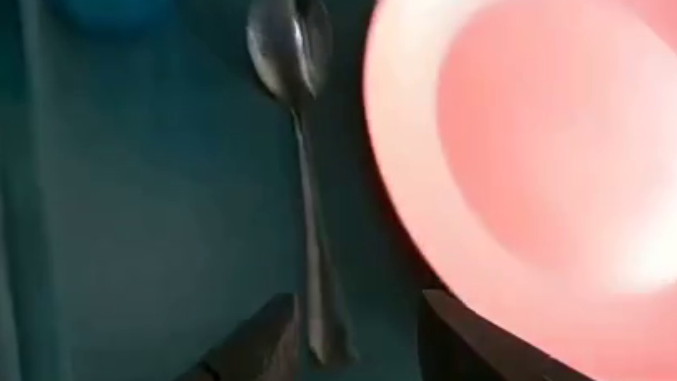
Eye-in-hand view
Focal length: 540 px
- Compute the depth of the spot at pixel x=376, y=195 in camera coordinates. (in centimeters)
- approx. 24.4cm
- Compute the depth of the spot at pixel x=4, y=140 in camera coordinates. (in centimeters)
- approx. 20.4cm
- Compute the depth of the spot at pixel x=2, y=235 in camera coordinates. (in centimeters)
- approx. 19.8cm
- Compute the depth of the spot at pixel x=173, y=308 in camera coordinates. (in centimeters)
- approx. 20.8cm
